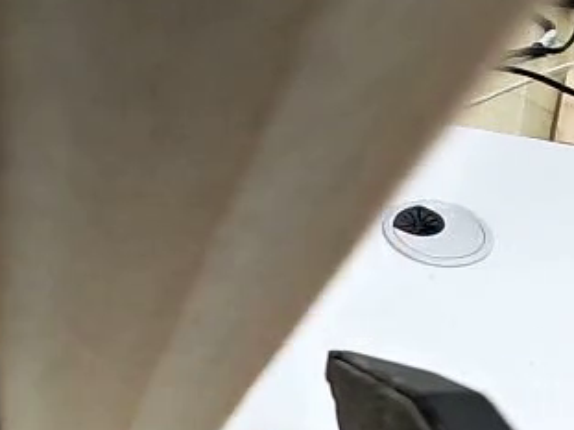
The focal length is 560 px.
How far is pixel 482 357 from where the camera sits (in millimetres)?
245

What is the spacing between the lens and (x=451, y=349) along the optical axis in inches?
9.69

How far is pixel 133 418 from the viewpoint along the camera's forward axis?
0.191 ft

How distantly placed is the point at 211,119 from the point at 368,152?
0.012 meters

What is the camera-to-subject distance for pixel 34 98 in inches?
1.61

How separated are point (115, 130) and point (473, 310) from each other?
0.247 meters

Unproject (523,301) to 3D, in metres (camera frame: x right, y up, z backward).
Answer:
(0.103, -0.040, -0.271)

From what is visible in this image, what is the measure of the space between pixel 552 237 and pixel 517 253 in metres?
0.023

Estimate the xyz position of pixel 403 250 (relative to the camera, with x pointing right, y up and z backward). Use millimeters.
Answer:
(55, -18, -291)

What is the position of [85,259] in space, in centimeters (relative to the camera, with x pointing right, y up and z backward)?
(-1.7, -0.3, -4.6)

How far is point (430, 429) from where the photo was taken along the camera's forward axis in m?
0.068

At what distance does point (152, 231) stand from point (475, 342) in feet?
0.758

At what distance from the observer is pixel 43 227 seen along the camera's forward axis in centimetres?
4.5

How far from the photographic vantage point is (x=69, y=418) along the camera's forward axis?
0.058m

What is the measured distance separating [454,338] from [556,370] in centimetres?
3.9

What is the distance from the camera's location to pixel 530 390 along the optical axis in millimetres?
234

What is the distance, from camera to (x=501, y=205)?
1.056 feet

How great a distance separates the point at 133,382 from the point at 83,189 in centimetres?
2.2
